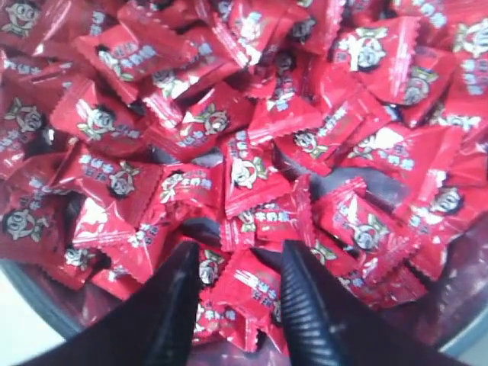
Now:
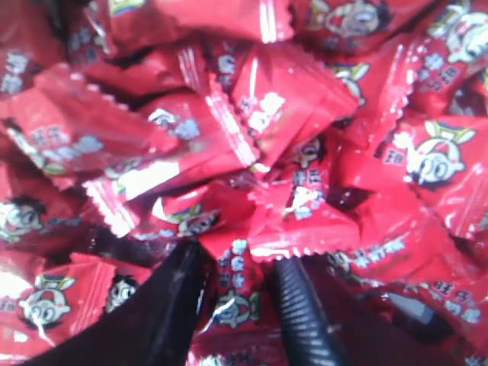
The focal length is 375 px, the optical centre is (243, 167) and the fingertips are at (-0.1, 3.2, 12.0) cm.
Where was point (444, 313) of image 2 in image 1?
[388, 165]
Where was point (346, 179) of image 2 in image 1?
[311, 83]
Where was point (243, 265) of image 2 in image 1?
[246, 146]
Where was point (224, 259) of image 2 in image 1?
[231, 143]
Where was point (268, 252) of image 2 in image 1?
[262, 137]
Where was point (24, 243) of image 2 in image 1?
[102, 143]
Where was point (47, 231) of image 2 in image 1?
[117, 134]
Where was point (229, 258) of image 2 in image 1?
[234, 142]
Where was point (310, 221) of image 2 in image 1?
[287, 111]
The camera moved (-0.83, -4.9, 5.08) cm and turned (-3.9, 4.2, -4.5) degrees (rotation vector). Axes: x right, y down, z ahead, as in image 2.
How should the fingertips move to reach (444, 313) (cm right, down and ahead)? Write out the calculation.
Match in image 1: (388, 165)
Lens distortion: small
With the camera's turn undone = (388, 165) rotated by (3.9, -4.2, 4.5) degrees = (358, 150)
Shift in y = 150 - 313 = -163 px
Pixels from centre = 150 - 167 = -17 px
Depth = (focal length * move down - pixels from centre * move ahead) / shift = (375 * (-4.9) - (-17) * 5.08) / (-163) = (-1837.5 - (-86.36)) / (-163) = -1751.14 / (-163) = 10.7 cm
Right of the camera = (x - centre x) * depth / focal length = (444 - 243) * 10.7 / 375 = 5.7 cm
Down from the camera = (y - centre y) * depth / focal length = (313 - 167) * 10.7 / 375 = 4.2 cm
Offset = (right, down, depth) - fingertips = (5.7, 4.2, 10.7) - (-0.1, 3.2, 12.0) = (5.8, 1.0, -1.3) cm
Between the fingers? no
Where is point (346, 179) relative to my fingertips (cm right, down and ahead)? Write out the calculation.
Match in image 1: (311, 83)
Lens distortion: small
With the camera's turn undone = (311, 83) rotated by (3.9, -4.2, 4.5) degrees = (291, 61)
Shift in y = 61 - 179 = -118 px
Pixels from centre = 61 - 167 = -106 px
Depth = (focal length * move down - pixels from centre * move ahead) / shift = (375 * (-4.9) - (-106) * 5.08) / (-118) = (-1837.5 - (-538.48)) / (-118) = -1299.02 / (-118) = 11.0 cm
Right of the camera = (x - centre x) * depth / focal length = (346 - 243) * 11.0 / 375 = 3.0 cm
Down from the camera = (y - centre y) * depth / focal length = (179 - 167) * 11.0 / 375 = 0.4 cm
Offset = (right, down, depth) - fingertips = (3.0, 0.4, 11.0) - (-0.1, 3.2, 12.0) = (3.1, -2.8, -1.0) cm
Between the fingers? no
